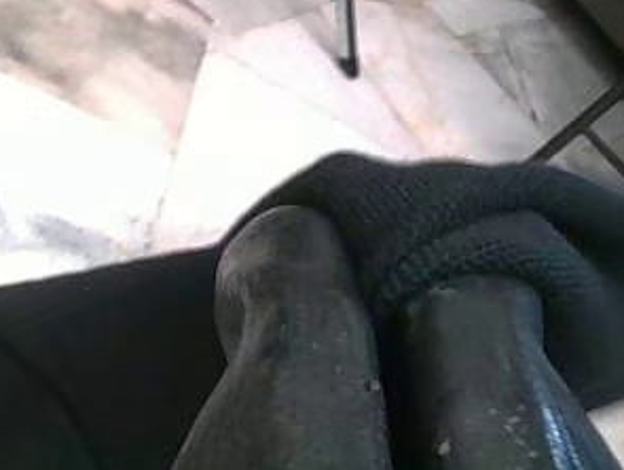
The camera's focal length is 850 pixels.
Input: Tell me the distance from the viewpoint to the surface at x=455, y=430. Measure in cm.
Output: Approx. 6.2 cm
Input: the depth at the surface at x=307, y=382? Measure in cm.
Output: Approx. 6.3 cm
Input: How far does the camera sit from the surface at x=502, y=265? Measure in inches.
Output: Approx. 3.2 in
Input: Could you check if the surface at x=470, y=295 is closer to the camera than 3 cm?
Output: Nope
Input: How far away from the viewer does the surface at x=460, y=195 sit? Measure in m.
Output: Approx. 0.087 m
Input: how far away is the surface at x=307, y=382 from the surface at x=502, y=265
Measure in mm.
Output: Approx. 27 mm
